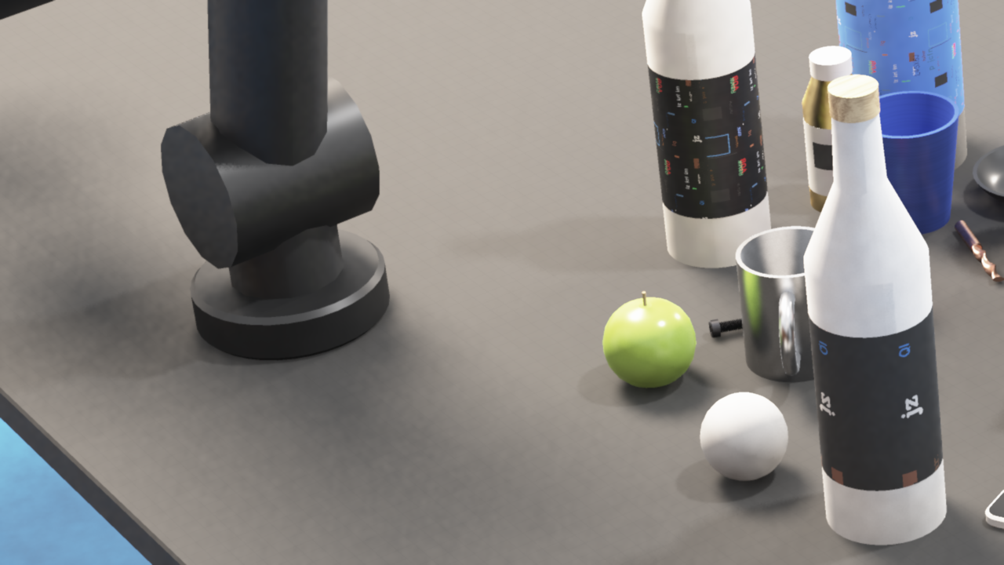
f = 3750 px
Give me the depth of the mug at x=776, y=304.
A. 4.1 ft
B. 16.3 ft
C. 8.2 ft
D. 32.2 ft
C.

Find the distance between the bolt at x=724, y=326 and the camera.
A. 20.4 ft
B. 13.2 ft
C. 8.5 ft
C.

How far does the camera sit from the bottle at x=872, y=340?
A. 3.0 ft
B. 4.7 ft
C. 1.9 ft
D. 7.5 ft
D.

camera to the spot at x=963, y=98 distance pls
A. 9.1 ft
B. 17.8 ft
A.

dist the bolt at x=724, y=326 to the bottle at x=872, y=340?
A. 0.7 ft
B. 1.1 ft
B.

Guess how far the spot at x=192, y=343 is from the lens.
A. 2.8 ft
B. 8.8 ft
C. 15.4 ft
D. 5.0 ft
B.

Tell me how far into the scene the spot at x=105, y=133 sits, measured from the camera.
A. 9.8 ft
B. 17.4 ft
A.

